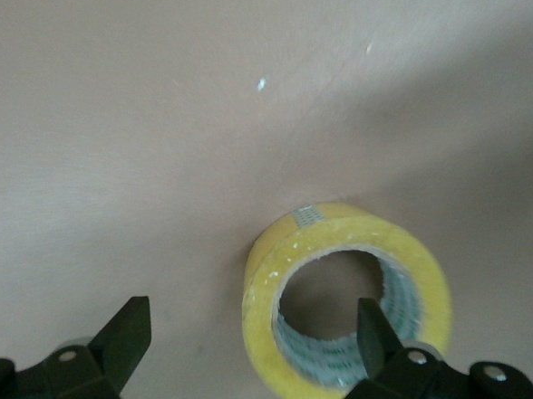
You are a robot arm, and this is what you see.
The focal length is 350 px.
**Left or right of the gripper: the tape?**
Right, as far as I can tell.

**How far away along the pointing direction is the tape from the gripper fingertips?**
It's 1.6 cm.

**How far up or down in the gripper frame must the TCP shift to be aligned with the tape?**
That's 3.4 cm down, gripper frame.

